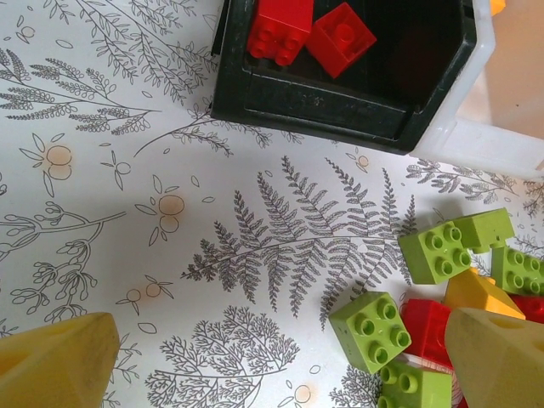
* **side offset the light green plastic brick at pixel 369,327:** 1.9 inches right.
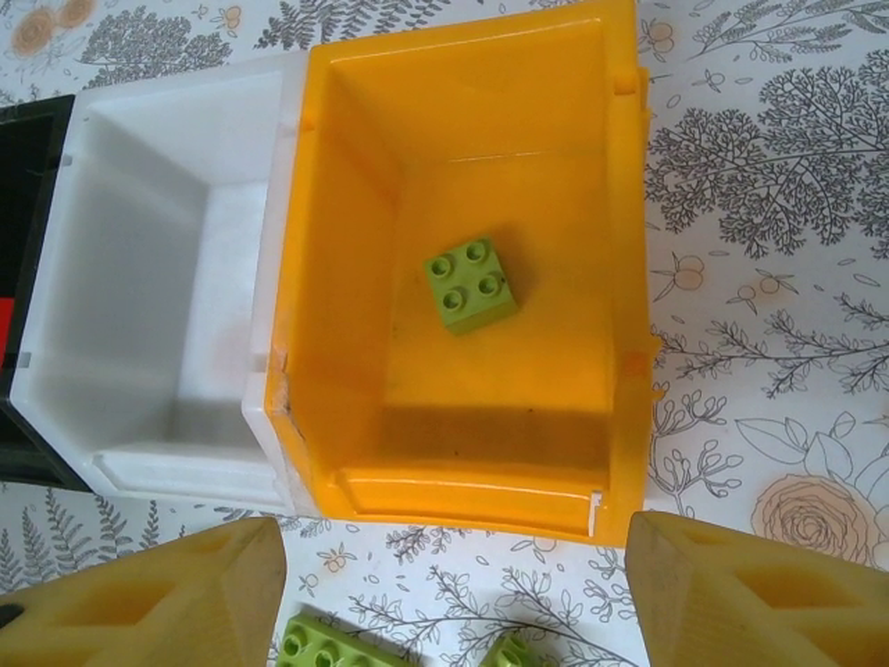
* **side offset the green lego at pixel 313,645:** 2.3 inches left.
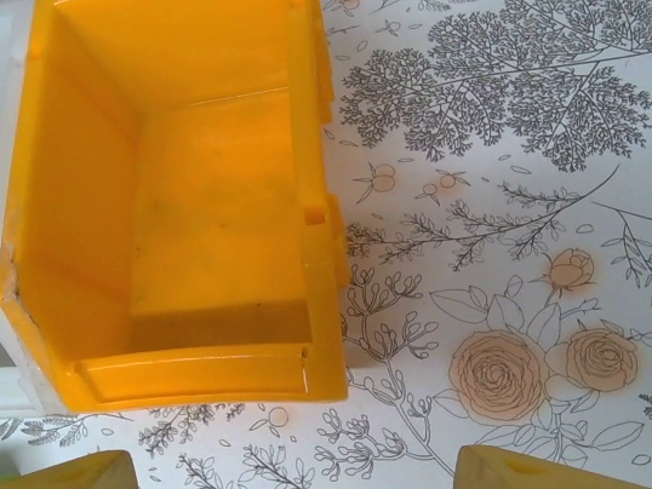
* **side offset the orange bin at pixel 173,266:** 2.3 inches left.
